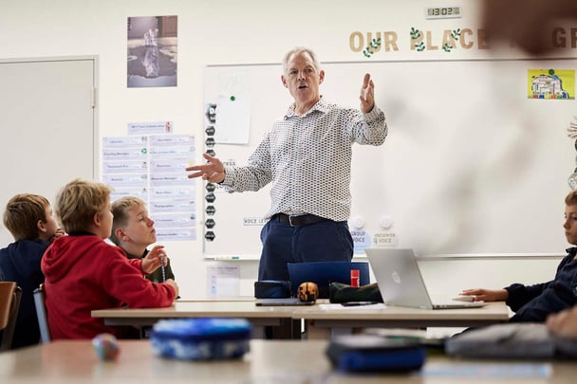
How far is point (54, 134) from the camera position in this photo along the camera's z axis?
4902mm

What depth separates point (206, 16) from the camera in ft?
15.5

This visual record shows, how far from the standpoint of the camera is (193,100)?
4.72 metres

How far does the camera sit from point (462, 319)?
1996 millimetres

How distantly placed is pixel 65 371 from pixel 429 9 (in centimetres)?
402

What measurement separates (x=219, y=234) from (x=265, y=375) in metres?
3.66

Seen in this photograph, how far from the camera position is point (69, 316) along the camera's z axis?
234 centimetres

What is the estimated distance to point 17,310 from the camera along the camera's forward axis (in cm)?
260

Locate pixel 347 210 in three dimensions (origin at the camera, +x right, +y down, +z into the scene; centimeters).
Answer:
(26, 8, 320)

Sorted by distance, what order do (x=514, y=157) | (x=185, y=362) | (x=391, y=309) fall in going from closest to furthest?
(x=514, y=157) < (x=185, y=362) < (x=391, y=309)

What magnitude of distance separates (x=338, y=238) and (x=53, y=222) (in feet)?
3.92

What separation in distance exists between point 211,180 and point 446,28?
2105 millimetres

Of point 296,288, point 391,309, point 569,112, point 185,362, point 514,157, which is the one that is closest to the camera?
point 514,157

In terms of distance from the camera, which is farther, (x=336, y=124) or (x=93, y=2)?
(x=93, y=2)

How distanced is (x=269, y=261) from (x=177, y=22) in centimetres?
222

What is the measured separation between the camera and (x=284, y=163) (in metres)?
3.26

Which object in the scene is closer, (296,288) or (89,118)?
(296,288)

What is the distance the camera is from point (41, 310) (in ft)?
7.61

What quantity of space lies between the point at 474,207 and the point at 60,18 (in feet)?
16.2

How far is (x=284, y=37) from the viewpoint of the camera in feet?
15.3

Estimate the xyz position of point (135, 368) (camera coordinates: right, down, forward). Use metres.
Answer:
(-0.22, 0.25, 1.06)

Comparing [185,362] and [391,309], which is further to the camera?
[391,309]

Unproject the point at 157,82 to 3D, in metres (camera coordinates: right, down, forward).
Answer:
(-0.84, -0.70, 4.76)
